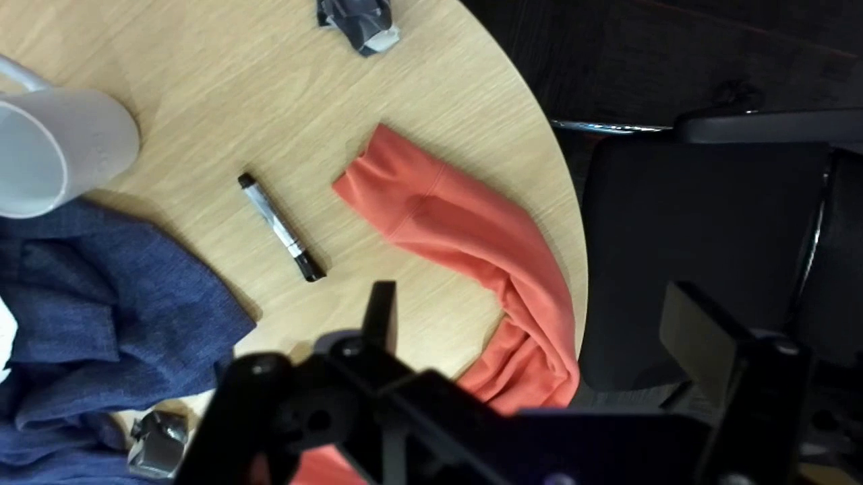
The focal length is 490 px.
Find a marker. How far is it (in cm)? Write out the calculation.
Location: (313, 273)
Edge pixels: (240, 176), (318, 280)
Size in pixels = sqrt((318 - 240)^2 + (280 - 176)^2) = 130 px
True size: about 13.3 cm
Distance = focal length * true size / size in pixels = 490 * 13.3 / 130 = 50.1 cm
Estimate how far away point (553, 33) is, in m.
1.172
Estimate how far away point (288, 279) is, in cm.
55.0
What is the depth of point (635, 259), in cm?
86.2
